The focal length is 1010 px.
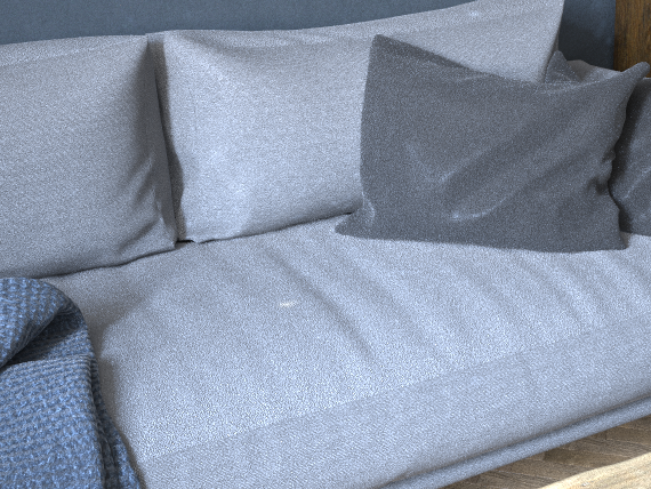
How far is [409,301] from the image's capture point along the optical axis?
5.20 ft

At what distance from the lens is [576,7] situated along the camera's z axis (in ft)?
8.03

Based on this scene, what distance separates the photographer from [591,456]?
1871 millimetres

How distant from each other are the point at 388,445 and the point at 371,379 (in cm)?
10

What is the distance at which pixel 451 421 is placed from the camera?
1421 mm

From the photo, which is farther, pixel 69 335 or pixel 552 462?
pixel 552 462

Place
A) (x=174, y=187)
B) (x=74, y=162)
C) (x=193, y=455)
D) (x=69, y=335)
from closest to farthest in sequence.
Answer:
1. (x=193, y=455)
2. (x=69, y=335)
3. (x=74, y=162)
4. (x=174, y=187)

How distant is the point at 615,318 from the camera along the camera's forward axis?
62.0 inches

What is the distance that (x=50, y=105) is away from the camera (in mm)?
1669

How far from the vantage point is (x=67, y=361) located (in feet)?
4.50

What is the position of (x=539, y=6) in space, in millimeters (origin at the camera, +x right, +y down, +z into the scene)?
(447, -498, 2081)

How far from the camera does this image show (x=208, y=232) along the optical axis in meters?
1.86

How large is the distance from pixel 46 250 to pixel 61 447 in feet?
1.70

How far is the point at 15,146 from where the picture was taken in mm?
1641

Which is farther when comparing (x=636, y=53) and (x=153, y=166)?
(x=636, y=53)

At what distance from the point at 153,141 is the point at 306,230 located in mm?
318

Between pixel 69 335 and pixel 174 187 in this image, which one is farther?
pixel 174 187

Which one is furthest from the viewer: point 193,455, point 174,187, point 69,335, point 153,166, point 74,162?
point 174,187

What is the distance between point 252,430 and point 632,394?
606 mm

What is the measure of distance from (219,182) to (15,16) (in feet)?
1.68

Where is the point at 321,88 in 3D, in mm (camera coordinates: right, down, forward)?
(-6, -280, 1821)

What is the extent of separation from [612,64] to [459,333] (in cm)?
131

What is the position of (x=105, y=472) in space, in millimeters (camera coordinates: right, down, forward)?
(-266, 277, 1265)
